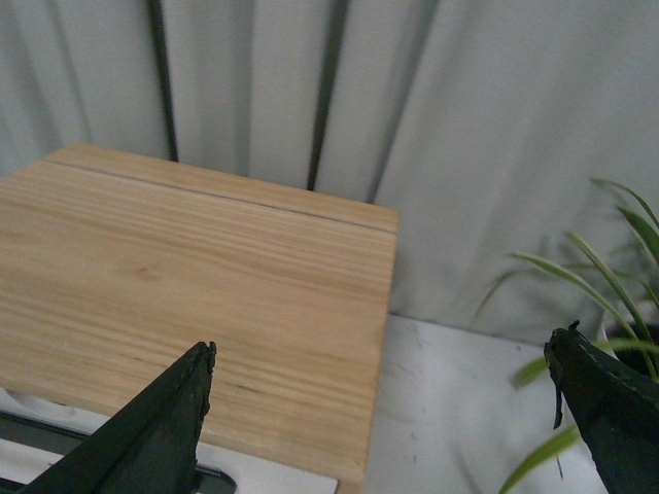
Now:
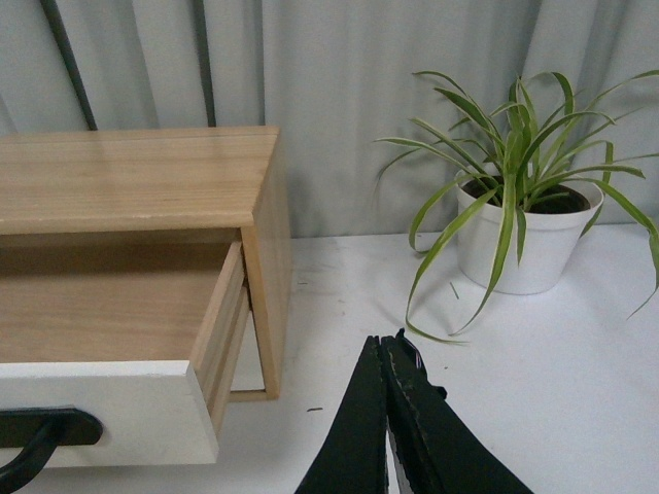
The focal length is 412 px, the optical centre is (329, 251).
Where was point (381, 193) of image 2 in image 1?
[491, 297]
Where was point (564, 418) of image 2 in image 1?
out of view
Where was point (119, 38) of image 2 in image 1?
[228, 57]
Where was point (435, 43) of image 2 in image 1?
[638, 151]
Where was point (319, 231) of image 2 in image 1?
[401, 309]
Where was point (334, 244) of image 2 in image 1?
[415, 333]
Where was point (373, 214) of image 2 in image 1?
[472, 313]
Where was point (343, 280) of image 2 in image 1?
[420, 398]
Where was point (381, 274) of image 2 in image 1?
[467, 402]
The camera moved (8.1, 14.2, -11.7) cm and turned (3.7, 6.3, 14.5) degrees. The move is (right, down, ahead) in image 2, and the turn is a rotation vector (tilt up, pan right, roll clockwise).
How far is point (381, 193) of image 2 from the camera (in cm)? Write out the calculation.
Match in image 1: (491, 297)
Lens distortion: small
Without the rotation = (491, 297) rotated by (-3.7, -6.3, -14.5) degrees = (451, 286)
Shift in y = 286 - 193 = 93 px
Pixels from centre = 286 - 251 = 35 px
Depth = (focal length · move down - pixels from centre · move ahead) / shift = (412 · 14.2 - 35 · (-11.7)) / 93 = (5850.4 - (-409.5)) / 93 = 6259.9 / 93 = 67.3 cm
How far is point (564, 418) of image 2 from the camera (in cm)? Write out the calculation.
Match in image 1: out of view, so can't triangulate
Depth by eye ≈ 40.0 cm
